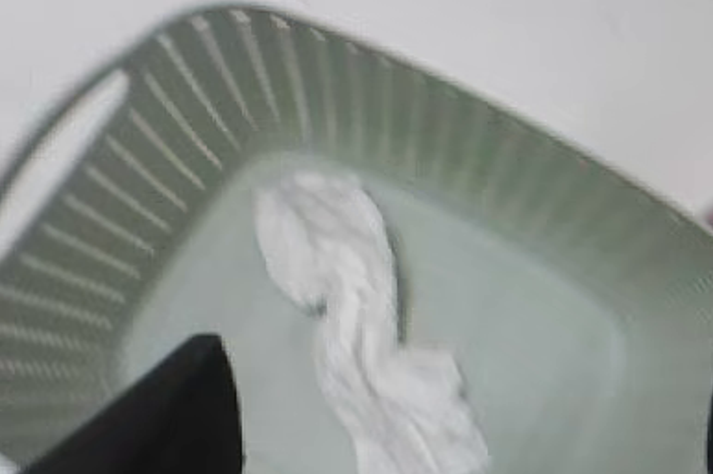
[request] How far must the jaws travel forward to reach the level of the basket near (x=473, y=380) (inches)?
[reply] 7.6
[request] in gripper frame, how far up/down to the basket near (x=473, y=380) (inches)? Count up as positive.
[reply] -5.2
